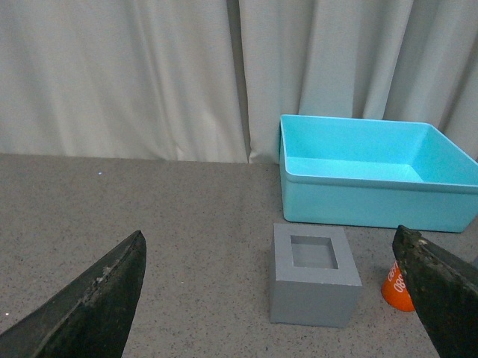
[request] Across the image, toward the square-recessed cube near (316,283), which way does the small orange cylinder need to go? Left or right?
[reply] left
[request] what vertical direction in the picture gets the gripper closer to the small orange cylinder, down or up?
[reply] down
[request] Moving forward 4 inches, would the gripper's fingertips go farther than the small orange cylinder?
[reply] no
